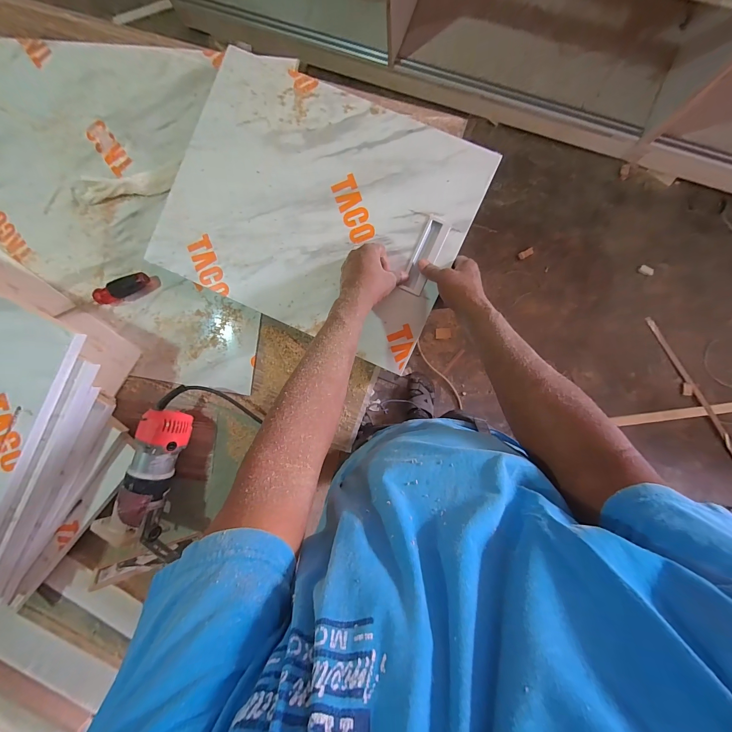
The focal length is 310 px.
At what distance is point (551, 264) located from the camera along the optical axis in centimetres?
133.3

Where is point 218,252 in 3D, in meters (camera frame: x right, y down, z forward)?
(-0.262, -0.202, 0.558)

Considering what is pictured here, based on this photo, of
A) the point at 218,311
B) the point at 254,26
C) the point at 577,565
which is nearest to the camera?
the point at 577,565

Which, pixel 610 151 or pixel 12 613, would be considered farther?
pixel 610 151

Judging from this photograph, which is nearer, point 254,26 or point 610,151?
point 610,151

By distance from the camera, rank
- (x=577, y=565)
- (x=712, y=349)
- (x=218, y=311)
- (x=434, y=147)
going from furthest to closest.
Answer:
(x=712, y=349) → (x=218, y=311) → (x=434, y=147) → (x=577, y=565)

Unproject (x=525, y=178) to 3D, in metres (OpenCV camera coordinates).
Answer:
(0.683, -0.807, 1.348)

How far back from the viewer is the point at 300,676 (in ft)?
0.511

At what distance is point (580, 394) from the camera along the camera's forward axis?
339 millimetres

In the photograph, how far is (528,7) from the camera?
48.94 inches

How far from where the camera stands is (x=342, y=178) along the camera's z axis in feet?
1.763

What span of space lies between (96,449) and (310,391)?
489 millimetres

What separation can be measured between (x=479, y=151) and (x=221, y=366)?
58.3cm

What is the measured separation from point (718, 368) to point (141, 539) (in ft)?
6.578

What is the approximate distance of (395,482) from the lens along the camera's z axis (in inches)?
11.91

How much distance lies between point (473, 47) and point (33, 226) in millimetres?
1650

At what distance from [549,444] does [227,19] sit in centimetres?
223.8

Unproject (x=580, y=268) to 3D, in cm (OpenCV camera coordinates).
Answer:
(90.0, -40.9, 131.7)

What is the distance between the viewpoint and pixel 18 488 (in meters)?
0.489

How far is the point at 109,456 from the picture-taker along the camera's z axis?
565 millimetres

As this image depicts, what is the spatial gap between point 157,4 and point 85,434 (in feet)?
7.139

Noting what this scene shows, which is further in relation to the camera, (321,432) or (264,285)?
(264,285)

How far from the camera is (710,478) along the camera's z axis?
4.285 ft
